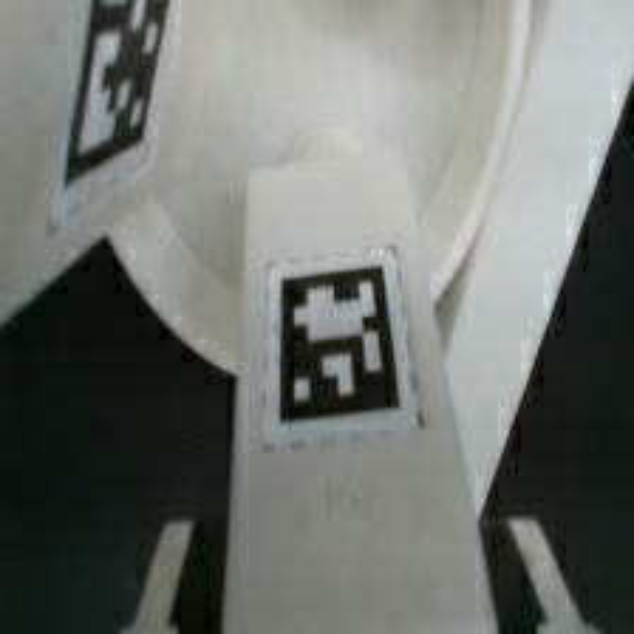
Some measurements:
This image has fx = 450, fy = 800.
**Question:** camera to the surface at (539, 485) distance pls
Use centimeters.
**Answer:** The camera is 15.7 centimeters from the surface at (539, 485).

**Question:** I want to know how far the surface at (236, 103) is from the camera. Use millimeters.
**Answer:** 128 millimeters, roughly.

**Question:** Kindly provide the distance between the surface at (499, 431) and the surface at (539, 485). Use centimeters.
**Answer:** approx 4.8 centimeters

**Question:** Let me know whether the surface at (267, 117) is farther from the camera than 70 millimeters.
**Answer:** yes

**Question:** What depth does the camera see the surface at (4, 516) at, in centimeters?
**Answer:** Around 19.8 centimeters.

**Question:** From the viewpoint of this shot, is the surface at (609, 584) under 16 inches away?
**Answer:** yes

